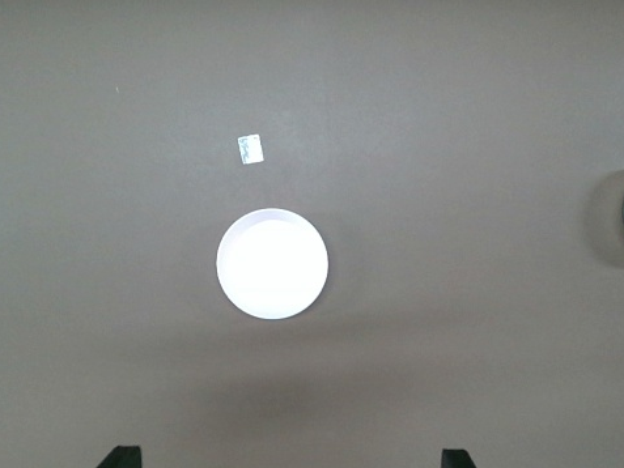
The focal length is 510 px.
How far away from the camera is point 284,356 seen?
1.958 feet

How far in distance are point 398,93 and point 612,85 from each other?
25.0 centimetres

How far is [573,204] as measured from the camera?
0.591m

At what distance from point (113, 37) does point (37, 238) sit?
0.239 m

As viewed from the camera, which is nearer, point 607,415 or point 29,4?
point 29,4

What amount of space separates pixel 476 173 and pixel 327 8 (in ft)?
0.815

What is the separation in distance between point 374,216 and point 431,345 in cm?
17.0

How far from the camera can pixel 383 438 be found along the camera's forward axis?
605 millimetres

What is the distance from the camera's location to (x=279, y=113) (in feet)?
1.898

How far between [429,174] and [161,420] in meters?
0.430

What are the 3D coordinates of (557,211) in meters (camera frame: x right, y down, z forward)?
(0.291, -0.027, 0.591)

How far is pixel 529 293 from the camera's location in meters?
0.597

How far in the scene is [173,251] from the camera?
0.586 metres

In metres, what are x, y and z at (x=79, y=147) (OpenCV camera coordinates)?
(-0.259, -0.096, 0.576)

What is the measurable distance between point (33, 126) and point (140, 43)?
0.150 m

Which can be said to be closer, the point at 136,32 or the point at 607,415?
the point at 136,32

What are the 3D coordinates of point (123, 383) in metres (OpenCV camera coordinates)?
(-0.223, 0.178, 0.594)

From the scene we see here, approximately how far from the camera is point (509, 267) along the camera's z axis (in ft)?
1.951

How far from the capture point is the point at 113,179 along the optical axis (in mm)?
579

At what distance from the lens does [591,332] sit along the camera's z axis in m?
0.601
